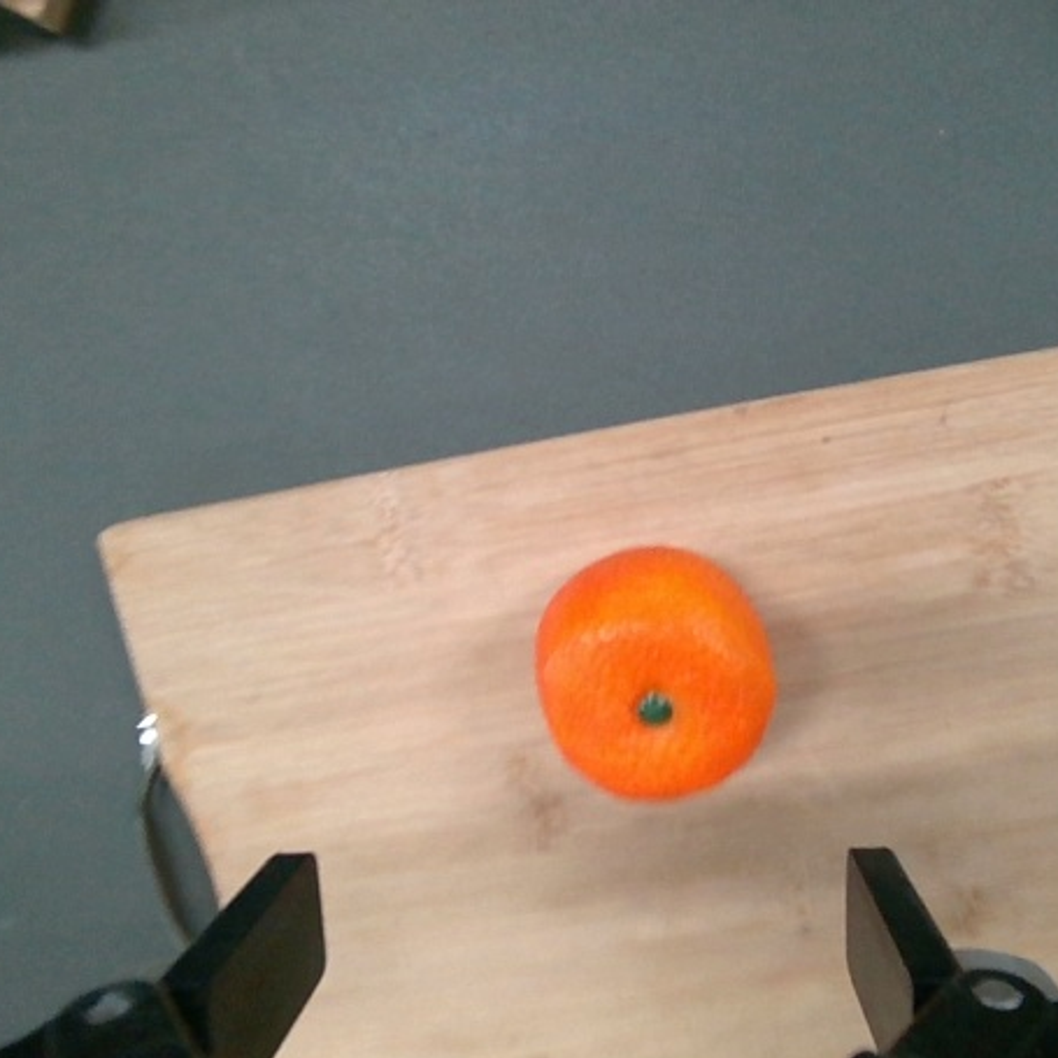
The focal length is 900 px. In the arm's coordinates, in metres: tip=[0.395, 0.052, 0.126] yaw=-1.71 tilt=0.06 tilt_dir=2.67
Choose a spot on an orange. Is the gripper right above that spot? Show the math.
Orange: at (654, 673)
Where the gripper would land: (610, 767)
Error right in the picture: about 0.012 m
Error up in the picture: about 0.026 m
Picture right, in the arm's axes = (cos(yaw), sin(yaw)) = (cos(-1.71), sin(-1.71)) = (-0.139, -0.990)
Picture up, in the arm's axes = (-sin(yaw), cos(yaw)) = (0.990, -0.139)
Move = error right * picture right + error up * picture up = 0.012 * (-0.139, -0.990) + 0.026 * (0.990, -0.139) = (0.024, -0.015) m
Goal = tip + move = (0.395, 0.052) + (0.024, -0.015) = (0.419, 0.037) m
Length of the move = sqrt(0.024^2 + (-0.015)^2) = 0.028 m
Lined up (within 0.02 m)? 0.028 >= 0.02, so no
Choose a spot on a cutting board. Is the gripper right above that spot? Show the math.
Cutting board: at (954, 540)
Where the gripper would land: (610, 767)
Error right in the picture: about 0.104 m
Error up in the picture: about 0.052 m
Picture right, in the arm's axes = (cos(yaw), sin(yaw)) = (cos(-1.71), sin(-1.71)) = (-0.139, -0.990)
Picture up, in the arm's axes = (-sin(yaw), cos(yaw)) = (0.990, -0.139)
Move = error right * picture right + error up * picture up = 0.104 * (-0.139, -0.990) + 0.052 * (0.990, -0.139) = (0.037, -0.110) m
Goal = tip + move = (0.395, 0.052) + (0.037, -0.110) = (0.432, -0.058) m
Length of the move = sqrt(0.037^2 + (-0.110)^2) = 0.116 m
Lined up (within 0.02 m)? 0.116 >= 0.02, so no
